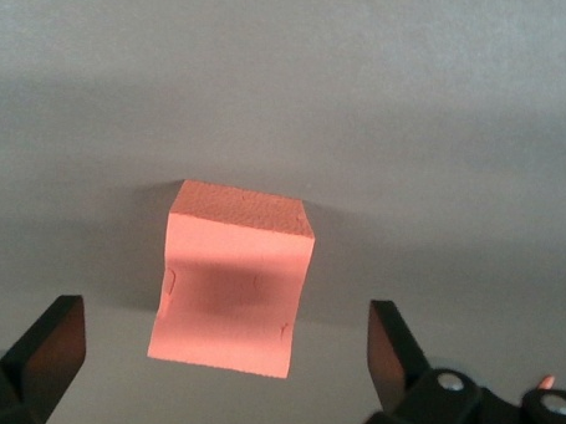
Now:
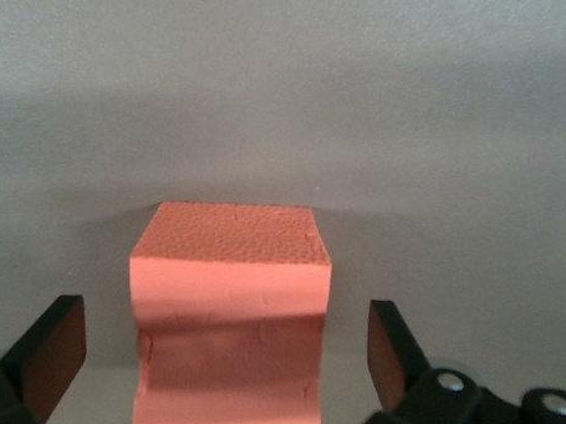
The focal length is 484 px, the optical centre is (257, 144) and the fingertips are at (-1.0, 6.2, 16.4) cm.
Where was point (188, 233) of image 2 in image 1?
[209, 203]
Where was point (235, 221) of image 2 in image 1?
[243, 201]
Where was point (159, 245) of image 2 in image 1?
[189, 208]
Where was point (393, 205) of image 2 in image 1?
[366, 207]
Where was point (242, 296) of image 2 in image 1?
[247, 252]
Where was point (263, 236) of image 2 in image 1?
[265, 214]
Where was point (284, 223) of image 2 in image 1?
[280, 207]
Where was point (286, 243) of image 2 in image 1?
[282, 220]
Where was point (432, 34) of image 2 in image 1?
[413, 78]
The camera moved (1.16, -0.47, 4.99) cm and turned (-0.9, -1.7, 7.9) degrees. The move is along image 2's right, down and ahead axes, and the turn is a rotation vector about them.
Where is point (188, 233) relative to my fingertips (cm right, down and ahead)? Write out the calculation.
Same point in image 1: (209, 203)
Lens distortion: small
Without the rotation = (209, 203) rotated by (0.9, 1.7, -7.9) degrees = (231, 200)
Shift in x = 231 - 188 = 43 px
Pixels from centre = 231 - 257 = -26 px
Depth = (focal length · move right - pixels from centre · move ahead) / shift = (484 · 1.16 - (-26) · 4.99) / 43 = (561.44 - (-129.74)) / 43 = 691.18 / 43 = 16.1 cm
Right of the camera = (x - centre x) · depth / focal length = (188 - 257) · 16.1 / 484 = -2.3 cm
Down from the camera = (y - centre y) · depth / focal length = (233 - 144) · 16.1 / 484 = 3.0 cm
From the fingertips = (right, down, depth) - fingertips = (-2.3, 3.0, 16.1) - (-1.0, 6.2, 16.4) = (-1.3, -3.2, -0.3) cm
Is that point where the fingertips would close? no
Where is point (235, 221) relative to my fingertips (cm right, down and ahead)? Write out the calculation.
Same point in image 1: (243, 201)
Lens distortion: small
Without the rotation = (243, 201) rotated by (0.9, 1.7, -7.9) degrees = (265, 194)
Shift in x = 265 - 235 = 30 px
Pixels from centre = 265 - 257 = 8 px
Depth = (focal length · move right - pixels from centre · move ahead) / shift = (484 · 1.16 - 8 · 4.99) / 30 = (561.44 - 39.92) / 30 = 521.52 / 30 = 17.4 cm
Right of the camera = (x - centre x) · depth / focal length = (235 - 257) · 17.4 / 484 = -0.8 cm
Down from the camera = (y - centre y) · depth / focal length = (221 - 144) · 17.4 / 484 = 2.8 cm
From the fingertips = (right, down, depth) - fingertips = (-0.8, 2.8, 17.4) - (-1.0, 6.2, 16.4) = (0.2, -3.4, 1.0) cm
Is that point where the fingertips would close? no
